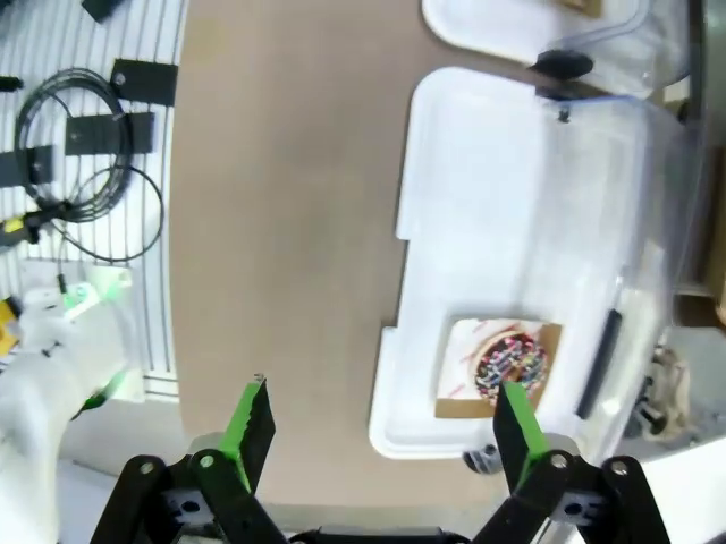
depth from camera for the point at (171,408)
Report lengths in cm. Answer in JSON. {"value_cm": 146.5}
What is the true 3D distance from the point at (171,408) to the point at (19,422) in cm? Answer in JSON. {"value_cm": 125.2}
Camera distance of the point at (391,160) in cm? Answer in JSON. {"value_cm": 40.9}
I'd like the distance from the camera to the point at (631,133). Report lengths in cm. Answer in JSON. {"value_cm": 40.8}
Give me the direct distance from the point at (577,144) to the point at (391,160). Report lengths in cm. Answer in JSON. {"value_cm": 22.0}
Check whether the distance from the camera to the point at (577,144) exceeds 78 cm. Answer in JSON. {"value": false}
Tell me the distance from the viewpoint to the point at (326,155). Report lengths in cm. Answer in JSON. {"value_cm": 40.2}
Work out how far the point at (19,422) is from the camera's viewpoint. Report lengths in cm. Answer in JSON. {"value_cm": 32.4}
